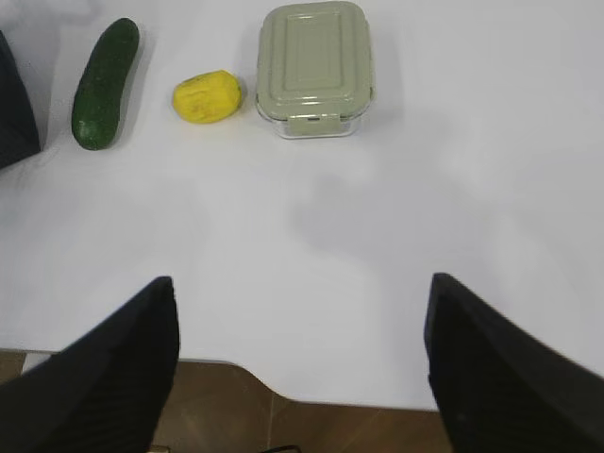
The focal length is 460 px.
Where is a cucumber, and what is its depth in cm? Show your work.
Position in the image: (106, 82)
Opposite edges: (81, 77), (130, 89)
Size in pixels = sqrt((130 - 81)^2 + (89 - 77)^2) = 50 px
Actual size ≈ 5.4 cm
Distance = focal length * actual size / size in pixels = 460 * 5.4 / 50 = 49.7 cm
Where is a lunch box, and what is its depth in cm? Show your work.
Position in the image: (315, 69)
Opposite edges: (257, 69), (373, 69)
Size in pixels = 373 - 257 = 116 px
Actual size ≈ 10.7 cm
Distance = focal length * actual size / size in pixels = 460 * 10.7 / 116 = 42.4 cm
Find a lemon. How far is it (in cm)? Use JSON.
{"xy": [207, 95], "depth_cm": 44.9}
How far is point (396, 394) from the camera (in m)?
0.346
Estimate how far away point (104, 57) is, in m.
0.490
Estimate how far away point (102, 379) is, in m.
0.077
